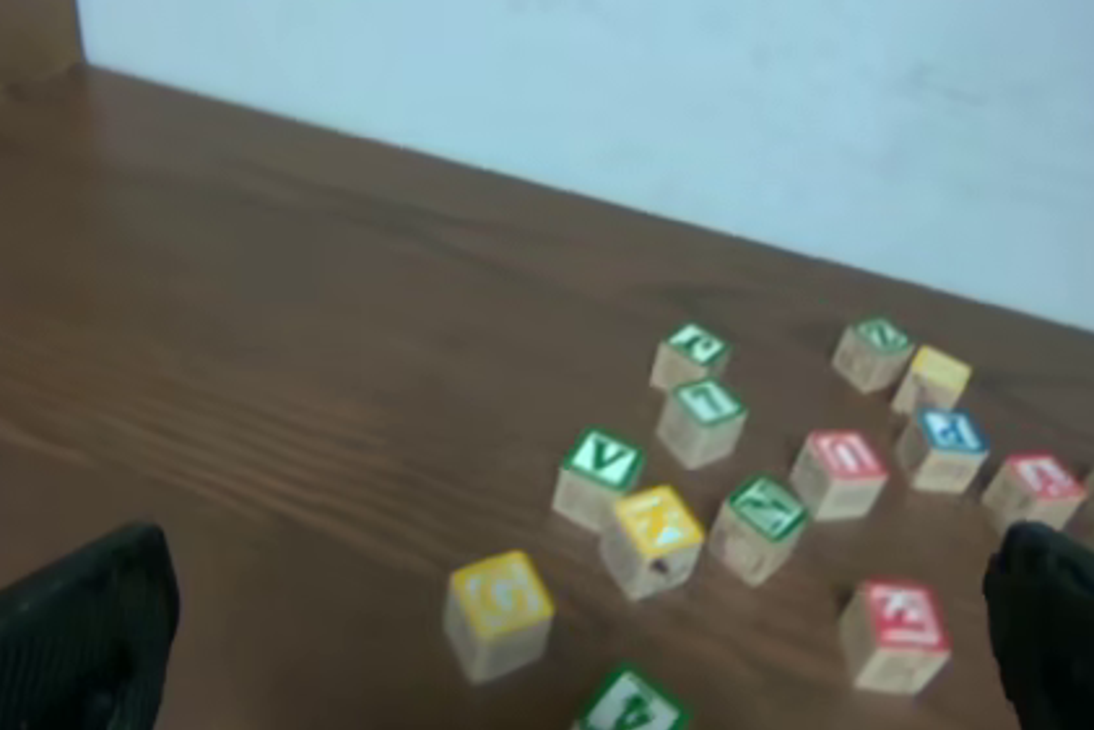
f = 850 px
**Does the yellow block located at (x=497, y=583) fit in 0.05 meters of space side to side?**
Yes

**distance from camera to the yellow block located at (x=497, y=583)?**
Approx. 31.5 centimeters

